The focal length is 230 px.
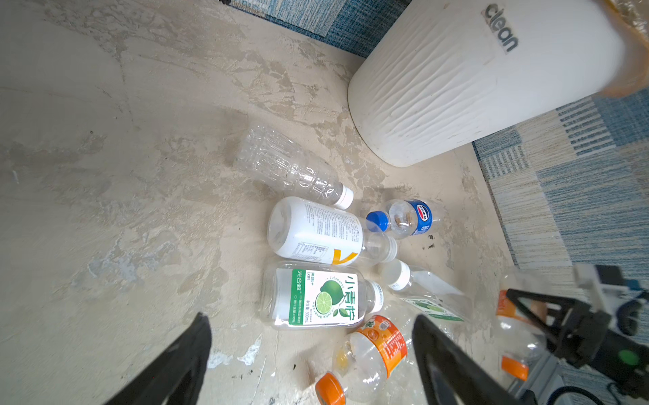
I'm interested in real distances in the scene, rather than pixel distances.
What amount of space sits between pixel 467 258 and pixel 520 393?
0.270 m

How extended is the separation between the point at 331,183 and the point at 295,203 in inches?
2.39

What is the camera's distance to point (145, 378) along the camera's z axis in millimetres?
64

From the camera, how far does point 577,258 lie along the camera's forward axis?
1.906 feet

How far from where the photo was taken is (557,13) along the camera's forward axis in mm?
214

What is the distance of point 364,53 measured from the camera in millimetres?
521

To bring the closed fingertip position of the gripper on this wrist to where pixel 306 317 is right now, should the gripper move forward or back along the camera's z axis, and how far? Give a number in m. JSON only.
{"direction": "forward", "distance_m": 0.148}

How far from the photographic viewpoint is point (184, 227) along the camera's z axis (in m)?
0.242

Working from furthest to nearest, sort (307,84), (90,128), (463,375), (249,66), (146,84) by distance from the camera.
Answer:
(307,84) > (249,66) > (146,84) > (90,128) > (463,375)

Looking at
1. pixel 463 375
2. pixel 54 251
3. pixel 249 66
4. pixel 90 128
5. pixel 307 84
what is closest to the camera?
pixel 463 375

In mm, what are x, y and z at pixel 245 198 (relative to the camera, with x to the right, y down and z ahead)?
(-86, 2, 283)

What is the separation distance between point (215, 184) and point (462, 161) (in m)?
0.629

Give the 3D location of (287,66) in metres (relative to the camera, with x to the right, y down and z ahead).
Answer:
(-0.045, -0.204, 0.380)

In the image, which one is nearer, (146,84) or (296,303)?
(296,303)

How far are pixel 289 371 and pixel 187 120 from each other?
0.300 m

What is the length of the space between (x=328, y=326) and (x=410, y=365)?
0.628 feet

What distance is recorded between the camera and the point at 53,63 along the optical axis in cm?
22.3

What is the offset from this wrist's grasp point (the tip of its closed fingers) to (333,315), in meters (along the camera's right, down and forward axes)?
(0.021, 0.077, 0.166)

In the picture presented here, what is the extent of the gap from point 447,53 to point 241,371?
41.7cm

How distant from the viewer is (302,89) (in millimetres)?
382

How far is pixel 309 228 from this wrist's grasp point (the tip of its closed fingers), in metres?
0.148

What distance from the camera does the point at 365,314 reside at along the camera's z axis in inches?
11.79

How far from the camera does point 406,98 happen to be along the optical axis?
1.127 ft

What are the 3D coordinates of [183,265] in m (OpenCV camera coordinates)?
(-0.134, 0.066, 0.232)

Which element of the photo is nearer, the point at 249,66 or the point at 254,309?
the point at 254,309

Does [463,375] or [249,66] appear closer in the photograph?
[463,375]

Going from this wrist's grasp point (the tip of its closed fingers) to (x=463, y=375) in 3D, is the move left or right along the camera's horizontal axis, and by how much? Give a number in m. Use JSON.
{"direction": "right", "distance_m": 0.043}
